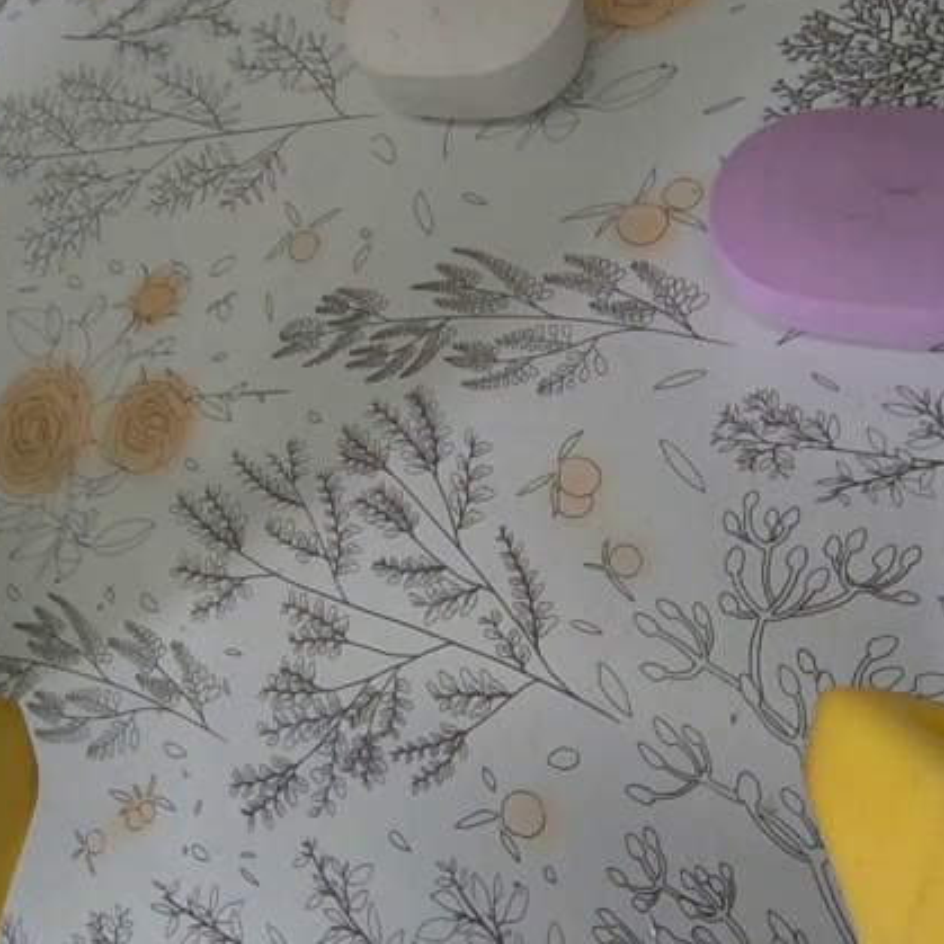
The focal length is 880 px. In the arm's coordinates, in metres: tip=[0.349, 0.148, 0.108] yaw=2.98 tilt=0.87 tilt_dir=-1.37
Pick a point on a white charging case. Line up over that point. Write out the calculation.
White charging case: pixel (467, 21)
Where the gripper would land: (604, 729)
Error right in the image: about -0.010 m
Error up in the image: about 0.155 m
Image right, in the arm's axes = (cos(yaw), sin(yaw)) = (cos(2.98), sin(2.98)) = (-0.987, 0.161)
Image up, in the arm's axes = (-sin(yaw), cos(yaw)) = (-0.161, -0.987)
Move = error right * image right + error up * image up = -0.010 * (-0.987, 0.161) + 0.155 * (-0.161, -0.987) = (-0.015, -0.155) m
Goal = tip + move = (0.349, 0.148) + (-0.015, -0.155) = (0.334, -0.007) m
Length of the move = sqrt((-0.015)^2 + (-0.155)^2) = 0.156 m
Already lined up (within 0.02 m)? 0.156 >= 0.02, so no
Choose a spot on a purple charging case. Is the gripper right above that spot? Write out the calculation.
Purple charging case: pixel (893, 224)
Where the gripper would land: (604, 729)
Error right in the image: about 0.066 m
Error up in the image: about 0.083 m
Image right, in the arm's axes = (cos(yaw), sin(yaw)) = (cos(2.98), sin(2.98)) = (-0.987, 0.161)
Image up, in the arm's axes = (-sin(yaw), cos(yaw)) = (-0.161, -0.987)
Move = error right * image right + error up * image up = 0.066 * (-0.987, 0.161) + 0.083 * (-0.161, -0.987) = (-0.079, -0.071) m
Goal = tip + move = (0.349, 0.148) + (-0.079, -0.071) = (0.270, 0.077) m
Length of the move = sqrt((-0.079)^2 + (-0.071)^2) = 0.106 m
Lined up (within 0.02 m)? 0.106 >= 0.02, so no
